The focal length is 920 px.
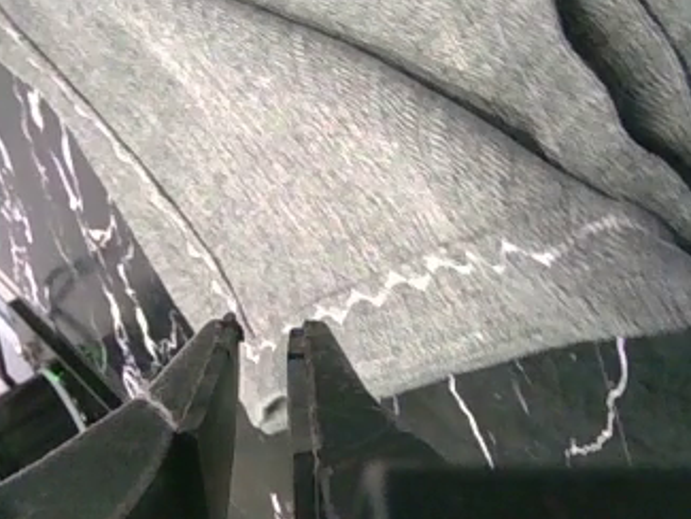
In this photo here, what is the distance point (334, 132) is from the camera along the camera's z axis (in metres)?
0.234

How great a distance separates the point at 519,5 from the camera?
0.167 metres

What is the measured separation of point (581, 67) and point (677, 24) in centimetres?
1.7

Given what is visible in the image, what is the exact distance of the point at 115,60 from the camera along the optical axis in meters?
0.307

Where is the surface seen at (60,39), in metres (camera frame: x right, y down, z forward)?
(-0.104, -0.080, 0.329)

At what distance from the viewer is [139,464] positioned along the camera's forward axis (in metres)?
0.085

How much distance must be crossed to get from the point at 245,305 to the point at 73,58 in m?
0.110

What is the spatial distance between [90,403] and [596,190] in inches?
18.70

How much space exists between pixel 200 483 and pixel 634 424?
13.4 cm

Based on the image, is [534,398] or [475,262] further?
[534,398]

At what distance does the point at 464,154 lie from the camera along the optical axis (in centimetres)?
19.8

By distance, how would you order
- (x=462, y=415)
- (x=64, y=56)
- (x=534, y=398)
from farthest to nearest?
(x=64, y=56), (x=462, y=415), (x=534, y=398)

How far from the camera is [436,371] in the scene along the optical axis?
0.232 metres

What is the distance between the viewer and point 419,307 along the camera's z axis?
0.235 m

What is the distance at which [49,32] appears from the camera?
332mm

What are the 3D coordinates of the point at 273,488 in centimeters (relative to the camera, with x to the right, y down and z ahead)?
(-3.2, 10.0, 40.8)

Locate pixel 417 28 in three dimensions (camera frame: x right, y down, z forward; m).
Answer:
(0.015, -0.050, 0.199)

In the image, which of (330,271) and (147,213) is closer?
(330,271)

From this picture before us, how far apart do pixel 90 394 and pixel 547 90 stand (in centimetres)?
47.4

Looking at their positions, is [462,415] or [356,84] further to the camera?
[462,415]

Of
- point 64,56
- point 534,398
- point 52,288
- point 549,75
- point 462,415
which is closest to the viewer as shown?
point 549,75

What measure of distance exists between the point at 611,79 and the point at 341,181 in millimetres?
93

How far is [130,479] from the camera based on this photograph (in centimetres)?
8.1
